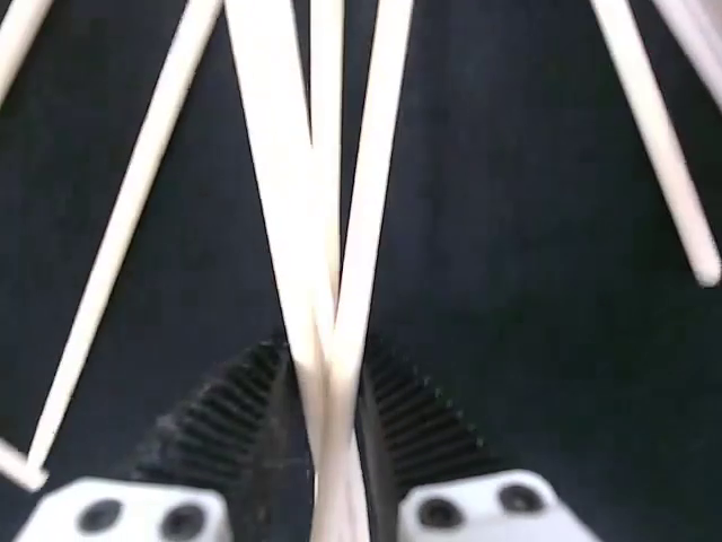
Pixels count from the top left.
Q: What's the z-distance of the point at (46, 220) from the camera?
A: approx. 13 centimetres
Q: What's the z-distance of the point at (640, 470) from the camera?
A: approx. 17 centimetres
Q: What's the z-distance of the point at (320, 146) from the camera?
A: approx. 12 centimetres
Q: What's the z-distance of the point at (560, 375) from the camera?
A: approx. 15 centimetres
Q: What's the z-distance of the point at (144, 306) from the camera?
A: approx. 14 centimetres
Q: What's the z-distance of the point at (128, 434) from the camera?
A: approx. 16 centimetres
